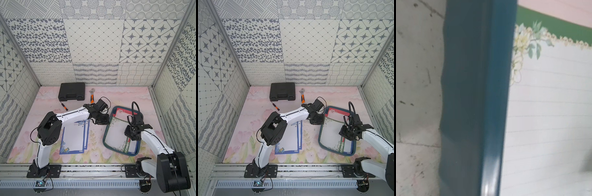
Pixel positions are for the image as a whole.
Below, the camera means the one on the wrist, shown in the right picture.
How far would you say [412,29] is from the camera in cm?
12.0

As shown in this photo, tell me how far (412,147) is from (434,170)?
0.065ft

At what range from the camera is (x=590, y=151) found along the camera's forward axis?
0.200m

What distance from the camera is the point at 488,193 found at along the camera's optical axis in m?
0.071

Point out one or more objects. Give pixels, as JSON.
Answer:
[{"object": "storage box", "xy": [487, 61]}]

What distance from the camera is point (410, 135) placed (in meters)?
0.128

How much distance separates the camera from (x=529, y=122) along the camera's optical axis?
0.156 meters

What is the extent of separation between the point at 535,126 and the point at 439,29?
81mm

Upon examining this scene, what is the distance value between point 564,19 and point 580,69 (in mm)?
35

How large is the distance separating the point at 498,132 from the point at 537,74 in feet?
0.290

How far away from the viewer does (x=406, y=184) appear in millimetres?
131

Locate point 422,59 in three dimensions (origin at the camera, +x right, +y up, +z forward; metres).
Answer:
(-0.037, 0.018, 0.125)

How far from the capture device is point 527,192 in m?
0.168

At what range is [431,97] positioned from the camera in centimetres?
13.1

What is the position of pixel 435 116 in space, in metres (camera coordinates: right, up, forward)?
(-0.033, -0.010, 0.134)
